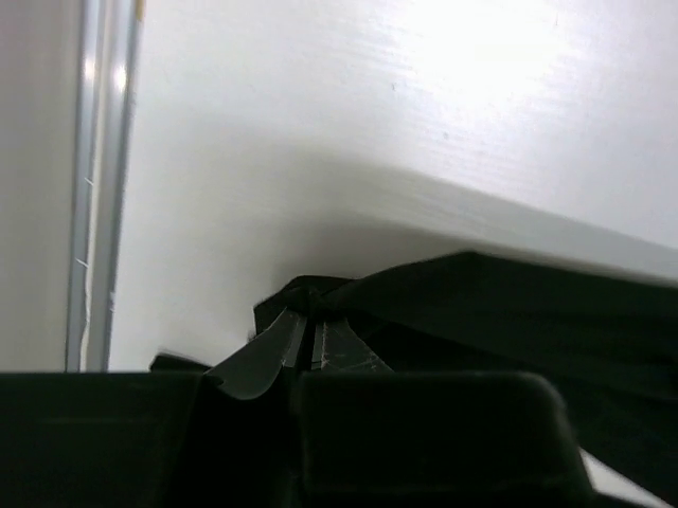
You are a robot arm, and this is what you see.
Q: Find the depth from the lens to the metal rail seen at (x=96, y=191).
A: Somewhere near 0.28 meters.
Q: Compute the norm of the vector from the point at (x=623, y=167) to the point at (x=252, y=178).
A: Roughly 0.22 meters in a straight line.
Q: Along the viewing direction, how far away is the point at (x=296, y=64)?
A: Around 0.23 meters.
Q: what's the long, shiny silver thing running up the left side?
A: a metal rail or edge strip
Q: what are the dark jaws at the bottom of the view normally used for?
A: gripping and picking things up
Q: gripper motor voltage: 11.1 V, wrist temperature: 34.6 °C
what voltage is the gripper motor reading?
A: 11.1 V
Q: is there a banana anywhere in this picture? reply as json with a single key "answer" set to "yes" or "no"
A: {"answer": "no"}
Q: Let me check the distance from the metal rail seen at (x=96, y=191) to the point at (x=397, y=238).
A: Just about 0.20 meters.
